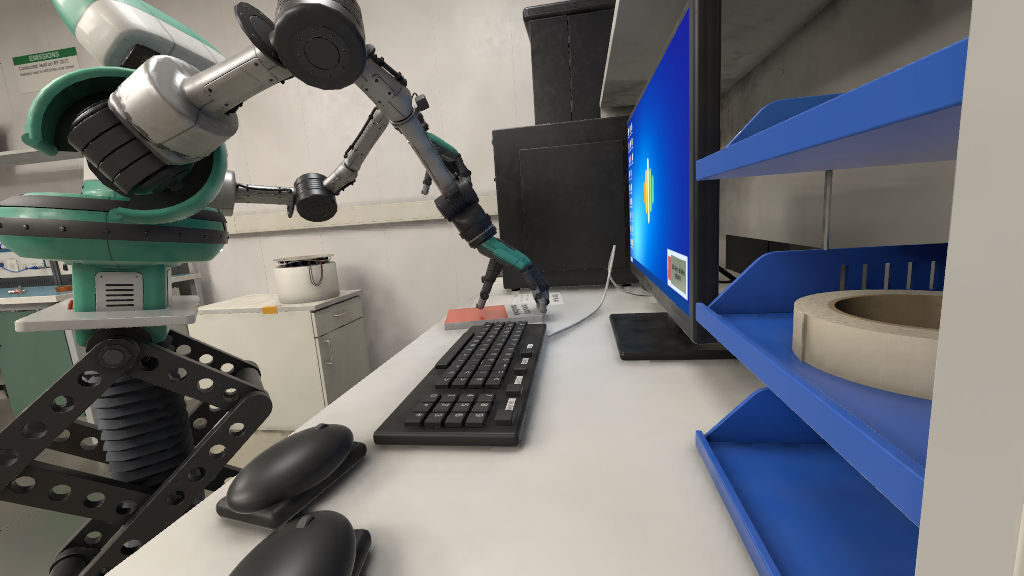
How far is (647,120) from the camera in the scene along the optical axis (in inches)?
22.80

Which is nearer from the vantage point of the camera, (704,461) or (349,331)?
(704,461)

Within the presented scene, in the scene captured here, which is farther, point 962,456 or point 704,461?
point 704,461

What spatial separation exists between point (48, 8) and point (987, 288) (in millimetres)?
4240

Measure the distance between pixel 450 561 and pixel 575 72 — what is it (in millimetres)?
1340

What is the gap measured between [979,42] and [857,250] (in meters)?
0.277

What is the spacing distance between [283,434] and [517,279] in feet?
5.879

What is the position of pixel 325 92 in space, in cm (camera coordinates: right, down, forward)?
(-106.7, -111.8, 239.7)

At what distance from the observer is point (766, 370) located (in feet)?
0.650

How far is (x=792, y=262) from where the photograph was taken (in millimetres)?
304

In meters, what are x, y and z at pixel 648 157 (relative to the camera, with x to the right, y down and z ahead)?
(0.190, -0.182, 0.584)

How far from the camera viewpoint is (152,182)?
527 mm

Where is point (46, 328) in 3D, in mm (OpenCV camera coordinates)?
(-625, 54, 563)

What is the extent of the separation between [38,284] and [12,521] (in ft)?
5.052

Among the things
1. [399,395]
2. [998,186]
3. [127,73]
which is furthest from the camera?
[127,73]

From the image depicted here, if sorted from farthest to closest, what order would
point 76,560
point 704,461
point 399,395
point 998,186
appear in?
point 76,560 → point 399,395 → point 704,461 → point 998,186

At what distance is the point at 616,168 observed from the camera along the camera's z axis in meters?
1.012

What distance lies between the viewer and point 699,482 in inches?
11.62

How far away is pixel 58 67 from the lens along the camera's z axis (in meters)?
2.645

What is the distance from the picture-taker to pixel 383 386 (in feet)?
1.689

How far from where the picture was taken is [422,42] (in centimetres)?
226.3

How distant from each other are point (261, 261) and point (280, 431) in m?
1.087

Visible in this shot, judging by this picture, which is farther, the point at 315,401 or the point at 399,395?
the point at 315,401
